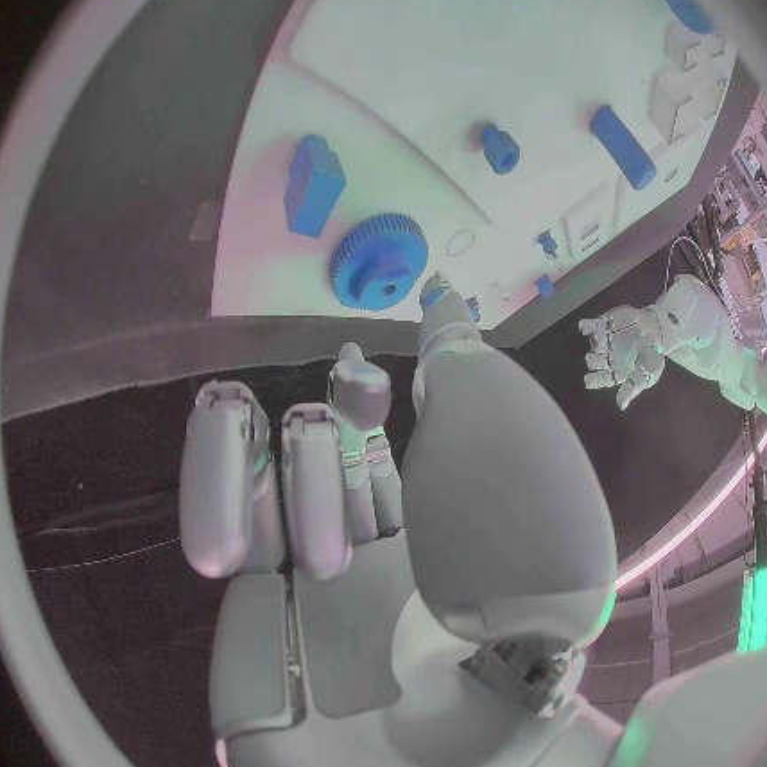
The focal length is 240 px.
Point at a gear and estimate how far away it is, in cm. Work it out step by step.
Pixel: (375, 258)
Endpoints: (332, 286), (425, 239)
Size in the image = √((425 − 332)² + (286 − 239)²) = 104 px
Physical size ≈ 5.8 cm
Distance from the camera = focal length × physical size / size in the image = 240 × 5.8 / 104 = 13.4 cm
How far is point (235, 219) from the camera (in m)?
0.075
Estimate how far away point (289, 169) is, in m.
0.072
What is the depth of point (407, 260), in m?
0.136
